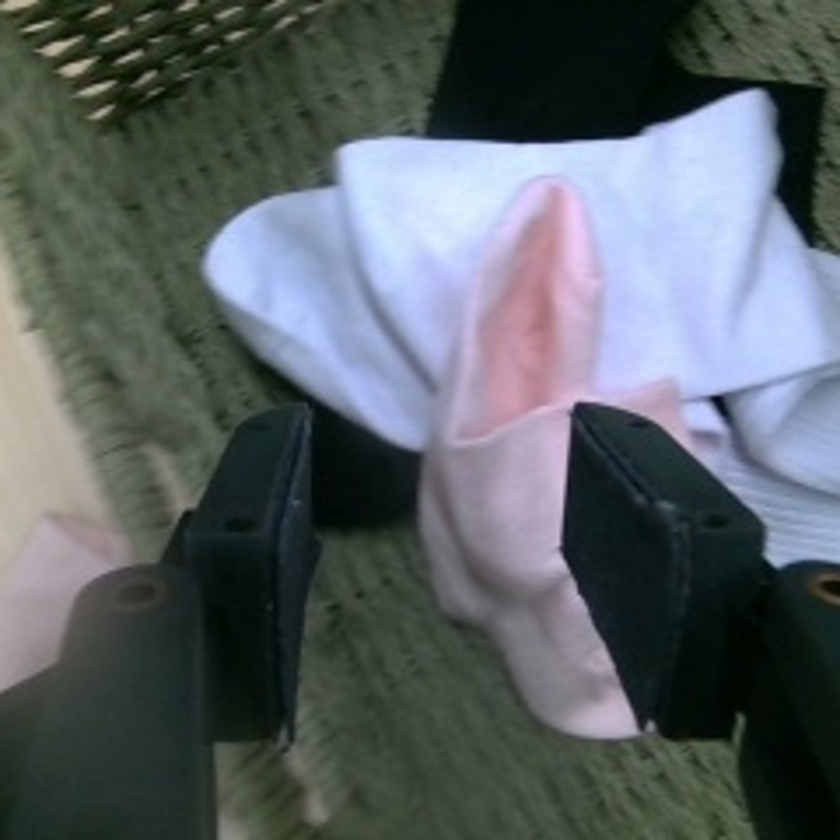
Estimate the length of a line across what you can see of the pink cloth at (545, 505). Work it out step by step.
Physical size ≈ 11.3 cm
Endpoints: (514, 681), (593, 244)
Apparent size = √((593 − 514)² + (681 − 244)²) = 444 px
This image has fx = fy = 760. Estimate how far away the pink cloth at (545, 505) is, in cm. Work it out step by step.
Depth = focal length × physical size / apparent size = 760 × 11.3 / 444 = 19.3 cm
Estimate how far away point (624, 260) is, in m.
0.203
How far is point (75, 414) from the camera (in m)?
0.126
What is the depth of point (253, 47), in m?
0.268
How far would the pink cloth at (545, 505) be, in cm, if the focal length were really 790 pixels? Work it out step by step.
Depth = focal length × physical size / apparent size = 790 × 11.3 / 444 = 20.1 cm
